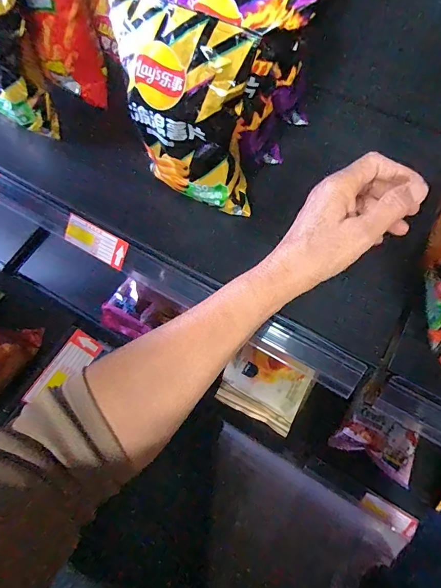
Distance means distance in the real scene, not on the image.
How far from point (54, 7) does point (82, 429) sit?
492 millimetres

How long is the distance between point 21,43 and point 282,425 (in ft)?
2.117

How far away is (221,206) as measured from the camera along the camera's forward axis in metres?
0.452

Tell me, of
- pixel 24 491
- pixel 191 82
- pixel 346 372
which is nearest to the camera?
pixel 24 491

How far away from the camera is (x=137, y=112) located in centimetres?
39.7

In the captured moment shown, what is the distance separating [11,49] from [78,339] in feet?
1.140

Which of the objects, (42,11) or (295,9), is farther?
(42,11)

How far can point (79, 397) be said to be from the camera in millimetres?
284

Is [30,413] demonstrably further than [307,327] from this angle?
No

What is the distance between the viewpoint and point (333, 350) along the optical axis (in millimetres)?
649

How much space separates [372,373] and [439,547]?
0.293 metres

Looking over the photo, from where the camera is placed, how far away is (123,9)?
1.153ft

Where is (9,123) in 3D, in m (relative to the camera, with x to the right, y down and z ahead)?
(-0.312, -0.254, 0.563)

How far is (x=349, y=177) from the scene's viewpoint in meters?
0.306

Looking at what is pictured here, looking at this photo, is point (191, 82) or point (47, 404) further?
point (191, 82)

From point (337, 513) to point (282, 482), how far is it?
9.3 cm

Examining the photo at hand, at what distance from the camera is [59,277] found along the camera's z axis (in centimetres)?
92.0

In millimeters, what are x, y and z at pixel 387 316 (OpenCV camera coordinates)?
(273, 37, 621)

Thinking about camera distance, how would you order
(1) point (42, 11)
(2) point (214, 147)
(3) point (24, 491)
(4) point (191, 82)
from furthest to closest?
(1) point (42, 11)
(2) point (214, 147)
(4) point (191, 82)
(3) point (24, 491)

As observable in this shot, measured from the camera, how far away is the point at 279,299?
0.310m

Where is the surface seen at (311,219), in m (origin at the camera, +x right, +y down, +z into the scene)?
(0.073, -0.060, 0.304)

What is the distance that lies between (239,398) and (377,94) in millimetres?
501

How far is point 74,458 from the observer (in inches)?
10.66
